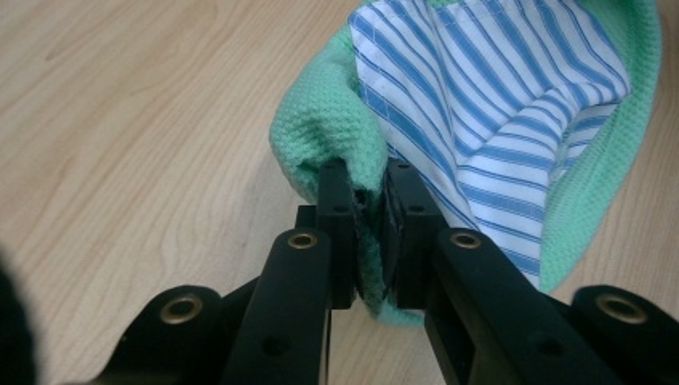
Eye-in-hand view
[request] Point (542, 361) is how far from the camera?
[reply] 46 millimetres.
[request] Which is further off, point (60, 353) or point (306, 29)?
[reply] Point (306, 29).
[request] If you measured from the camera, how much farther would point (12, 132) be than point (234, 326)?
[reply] 119 millimetres.
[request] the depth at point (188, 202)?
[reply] 165 millimetres.
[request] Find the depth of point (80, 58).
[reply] 202 millimetres.
